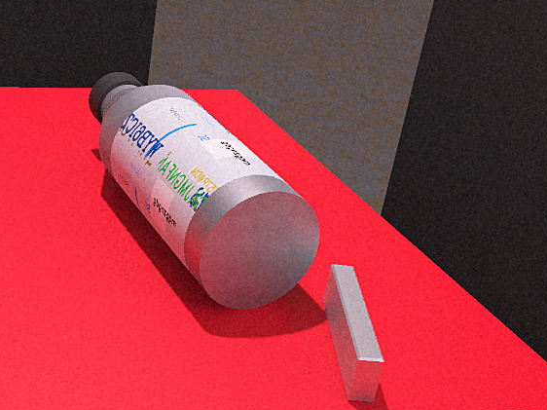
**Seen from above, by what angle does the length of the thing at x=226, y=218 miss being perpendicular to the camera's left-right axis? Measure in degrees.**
33 deg

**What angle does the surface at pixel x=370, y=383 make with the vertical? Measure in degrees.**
0 deg

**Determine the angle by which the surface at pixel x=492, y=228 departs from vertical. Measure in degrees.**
0 deg

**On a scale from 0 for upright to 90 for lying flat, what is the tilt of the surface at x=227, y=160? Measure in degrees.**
80 deg

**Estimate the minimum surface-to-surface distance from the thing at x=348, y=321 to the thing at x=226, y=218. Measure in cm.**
0.8 cm

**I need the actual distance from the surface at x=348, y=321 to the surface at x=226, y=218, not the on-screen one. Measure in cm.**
6.2 cm

